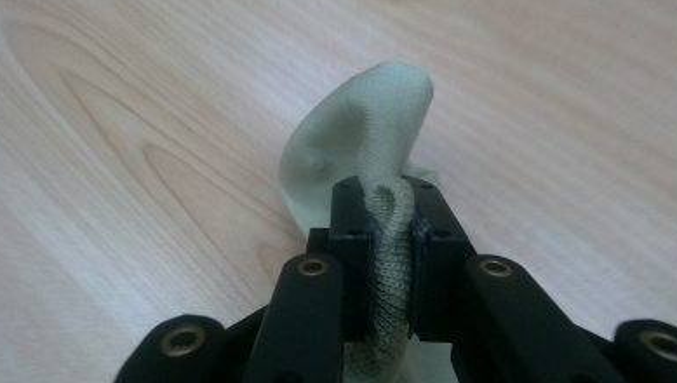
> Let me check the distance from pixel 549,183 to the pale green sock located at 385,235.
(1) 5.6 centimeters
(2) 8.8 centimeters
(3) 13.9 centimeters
2
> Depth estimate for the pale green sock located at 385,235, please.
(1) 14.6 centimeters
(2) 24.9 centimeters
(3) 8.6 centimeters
3
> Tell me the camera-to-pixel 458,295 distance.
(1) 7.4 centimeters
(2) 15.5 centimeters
1
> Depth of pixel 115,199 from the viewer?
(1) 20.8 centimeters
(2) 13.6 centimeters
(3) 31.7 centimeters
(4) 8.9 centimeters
2
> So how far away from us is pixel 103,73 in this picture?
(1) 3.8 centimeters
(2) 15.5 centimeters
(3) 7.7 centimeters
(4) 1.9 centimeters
2
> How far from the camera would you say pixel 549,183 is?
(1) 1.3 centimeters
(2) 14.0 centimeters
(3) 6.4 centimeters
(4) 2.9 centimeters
2
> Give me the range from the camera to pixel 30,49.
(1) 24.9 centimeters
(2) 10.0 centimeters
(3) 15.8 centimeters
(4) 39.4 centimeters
3
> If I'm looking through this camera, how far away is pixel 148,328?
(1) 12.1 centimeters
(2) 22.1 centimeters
1
